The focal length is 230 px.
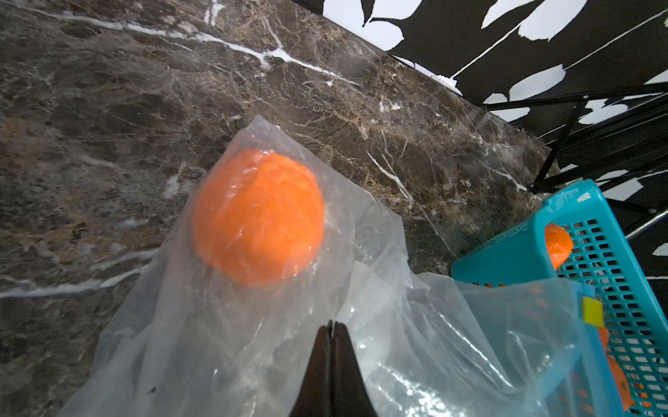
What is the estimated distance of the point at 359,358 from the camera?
164 mm

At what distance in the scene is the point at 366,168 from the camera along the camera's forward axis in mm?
259

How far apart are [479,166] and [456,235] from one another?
0.505 ft

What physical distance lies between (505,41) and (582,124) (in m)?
0.413

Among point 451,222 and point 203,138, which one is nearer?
point 203,138

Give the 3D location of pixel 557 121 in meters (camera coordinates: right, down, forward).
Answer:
(0.566, -0.187, 0.576)

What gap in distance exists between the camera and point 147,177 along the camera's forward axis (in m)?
0.156

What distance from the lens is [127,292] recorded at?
134 mm

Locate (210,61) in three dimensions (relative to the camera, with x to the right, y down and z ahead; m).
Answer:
(-0.102, -0.114, 0.202)

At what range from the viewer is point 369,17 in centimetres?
34.1

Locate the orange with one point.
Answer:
(258,216)

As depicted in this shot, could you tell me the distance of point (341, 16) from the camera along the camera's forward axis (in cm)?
33.6

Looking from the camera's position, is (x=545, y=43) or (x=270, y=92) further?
(x=545, y=43)

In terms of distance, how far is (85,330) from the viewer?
0.123 metres

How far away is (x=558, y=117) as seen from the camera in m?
0.562

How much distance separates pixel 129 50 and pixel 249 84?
3.37 inches

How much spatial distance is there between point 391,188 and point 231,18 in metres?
0.230

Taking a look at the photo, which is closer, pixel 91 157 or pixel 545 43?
pixel 91 157
